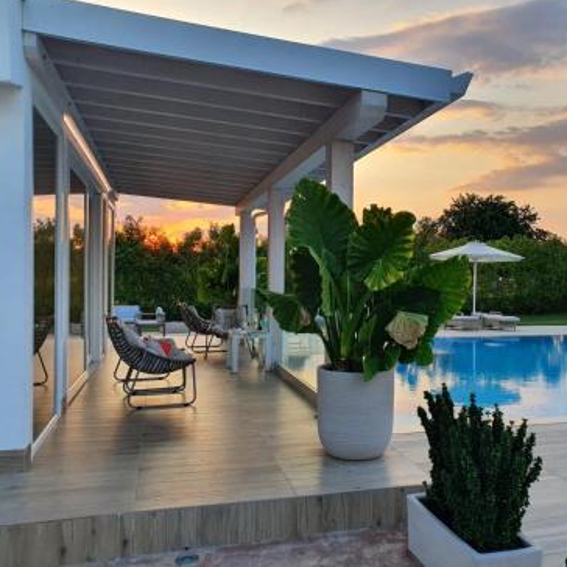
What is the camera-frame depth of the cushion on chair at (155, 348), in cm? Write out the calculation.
Edges: (142, 342), (171, 347)
Physical size parallel to the image plane ~ 35.4 cm
Size in pixels = sqrt((171 - 142)**2 + (347 - 342)**2) = 29 px
Focal length ~ 610 px
Distance from the camera = focal length * physical size / size in pixels = 610 * 35.4 / 29 = 744.6 cm
